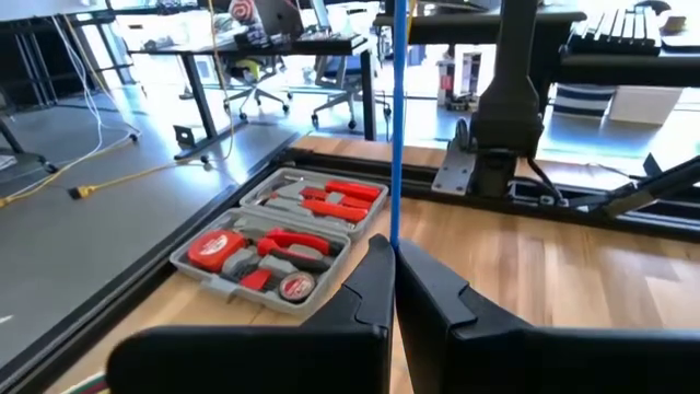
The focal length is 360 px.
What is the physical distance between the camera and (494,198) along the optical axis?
415 mm

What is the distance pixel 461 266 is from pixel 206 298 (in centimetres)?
25.7

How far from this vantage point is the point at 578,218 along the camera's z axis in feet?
1.262

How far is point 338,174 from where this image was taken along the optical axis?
19.60 inches

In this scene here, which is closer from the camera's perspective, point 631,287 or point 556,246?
point 631,287

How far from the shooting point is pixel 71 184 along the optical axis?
86.31 inches

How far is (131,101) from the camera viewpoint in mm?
3200

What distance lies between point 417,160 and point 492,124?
135 millimetres

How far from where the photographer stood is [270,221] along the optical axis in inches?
16.12

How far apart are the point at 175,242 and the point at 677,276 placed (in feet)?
1.670

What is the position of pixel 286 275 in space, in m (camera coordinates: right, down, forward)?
(-0.068, 0.076, 0.359)

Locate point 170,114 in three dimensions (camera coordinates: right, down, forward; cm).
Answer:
(-150.9, -70.7, 289.9)

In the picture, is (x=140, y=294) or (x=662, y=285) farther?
(x=140, y=294)

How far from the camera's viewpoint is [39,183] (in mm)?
2220

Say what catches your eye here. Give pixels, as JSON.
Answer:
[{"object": "thin blue cord", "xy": [399, 109]}]

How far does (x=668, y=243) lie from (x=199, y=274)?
479 mm

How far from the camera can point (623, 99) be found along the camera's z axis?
220.9 centimetres
